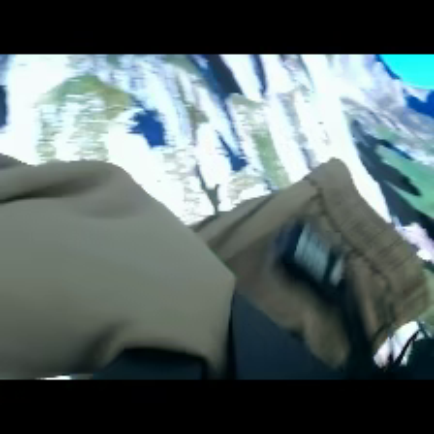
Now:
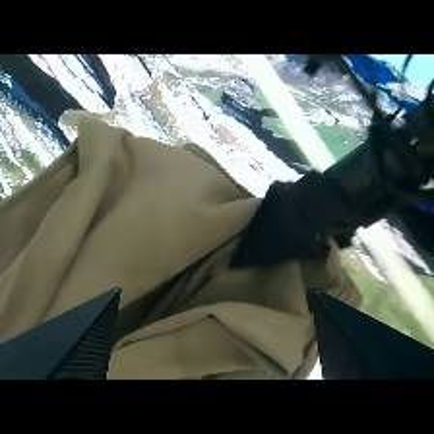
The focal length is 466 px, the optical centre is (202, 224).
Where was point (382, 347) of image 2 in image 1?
on the gripper
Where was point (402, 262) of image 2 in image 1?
out of view
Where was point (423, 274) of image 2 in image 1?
out of view
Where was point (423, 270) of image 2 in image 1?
out of view
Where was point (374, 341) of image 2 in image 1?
on the gripper
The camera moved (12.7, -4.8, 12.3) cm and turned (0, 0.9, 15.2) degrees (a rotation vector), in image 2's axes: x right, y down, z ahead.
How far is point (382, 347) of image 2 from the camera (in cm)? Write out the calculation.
In image 1: it moves with the camera, so can't triangulate
Depth by eye ≈ 9.0 cm
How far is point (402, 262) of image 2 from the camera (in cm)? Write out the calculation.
In image 1: out of view, so can't triangulate
Depth by eye ≈ 45.9 cm
